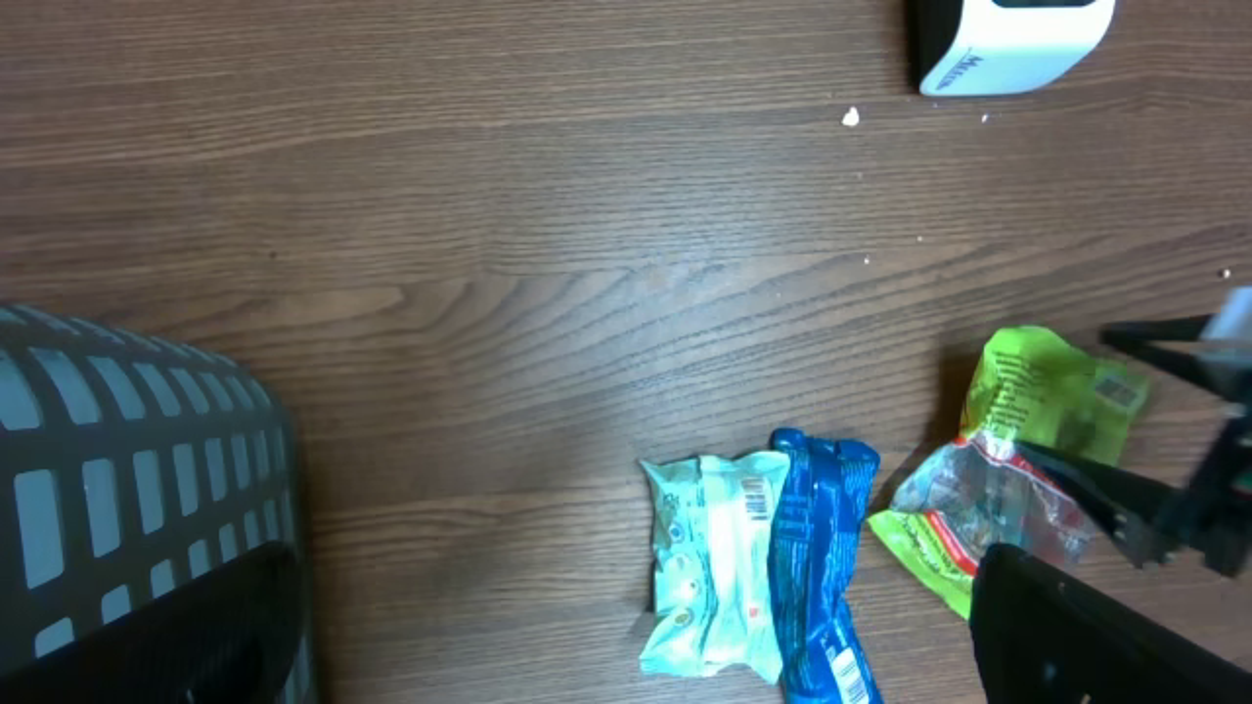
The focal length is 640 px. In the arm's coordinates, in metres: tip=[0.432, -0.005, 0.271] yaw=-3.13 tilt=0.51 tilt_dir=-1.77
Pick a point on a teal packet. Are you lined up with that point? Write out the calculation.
Teal packet: at (715, 495)
Going straight down, the gripper lands at: (570, 428)
Gap right in the image ≈ 0.078 m
Gap up in the image ≈ -0.033 m
Image right, in the arm's axes = (cos(yaw), sin(yaw)) = (cos(-3.13), sin(-3.13)) = (-1.000, -0.012)
Image up, in the arm's axes = (-sin(yaw), cos(yaw)) = (0.012, -1.000)
Move = gap right × image right + gap up × image up = 0.078 × (-1.000, -0.012) + (-0.033) × (0.012, -1.000) = (-0.078, 0.032) m
Goal = tip + move = (0.432, -0.005) + (-0.078, 0.032) = (0.354, 0.027) m
Length of the move = √((-0.078)² + 0.032²) = 0.084 m
Lined up (within 0.02 m)? 0.084 ≥ 0.02, so no
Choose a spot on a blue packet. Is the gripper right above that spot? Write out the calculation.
Blue packet: at (824, 466)
Going straight down, the gripper lands at: (570, 428)
Gap right in the image ≈ 0.144 m
Gap up in the image ≈ -0.019 m
Image right, in the arm's axes = (cos(yaw), sin(yaw)) = (cos(-3.13), sin(-3.13)) = (-1.000, -0.012)
Image up, in the arm's axes = (-sin(yaw), cos(yaw)) = (0.012, -1.000)
Move = gap right × image right + gap up × image up = 0.144 × (-1.000, -0.012) + (-0.019) × (0.012, -1.000) = (-0.144, 0.017) m
Goal = tip + move = (0.432, -0.005) + (-0.144, 0.017) = (0.288, 0.012) m
Length of the move = √((-0.144)² + 0.017²) = 0.145 m
Lined up (within 0.02 m)? 0.145 ≥ 0.02, so no
